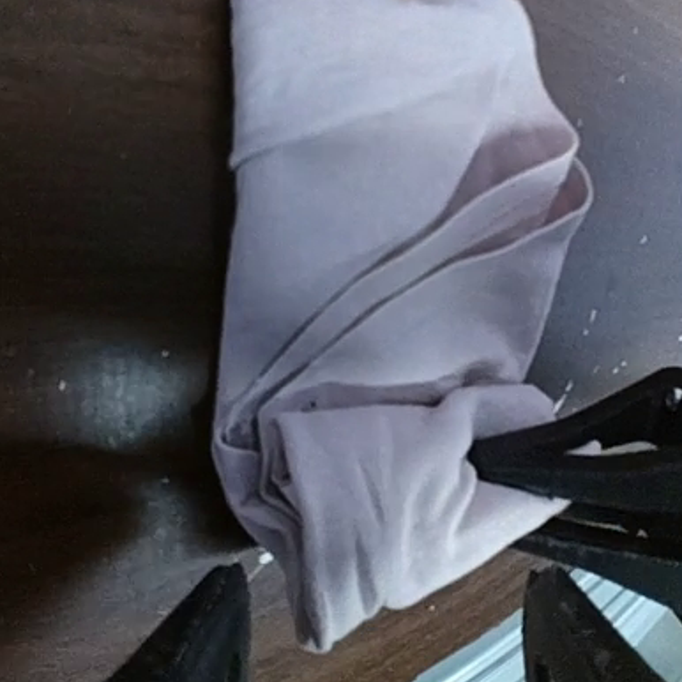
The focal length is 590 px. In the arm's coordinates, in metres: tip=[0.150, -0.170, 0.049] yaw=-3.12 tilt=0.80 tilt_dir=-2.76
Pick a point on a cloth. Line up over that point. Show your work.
Cloth: pixel (416, 189)
Where the gripper would land: (337, 560)
Error right in the picture ≈ 0.037 m
Error up in the picture ≈ 0.067 m
Picture right, in the arm's axes = (cos(yaw), sin(yaw)) = (cos(-3.12), sin(-3.12)) = (-1.000, -0.022)
Picture up, in the arm's axes = (-sin(yaw), cos(yaw)) = (0.022, -1.000)
Move = error right * picture right + error up * picture up = 0.037 * (-1.000, -0.022) + 0.067 * (0.022, -1.000) = (-0.036, -0.068) m
New position = tip + move = (0.150, -0.170) + (-0.036, -0.068) = (0.114, -0.238) m
Distance to move = sqrt((-0.036)^2 + (-0.068)^2) = 0.077 m
Lined up already (within 0.02 m)? 0.077 >= 0.02, so no
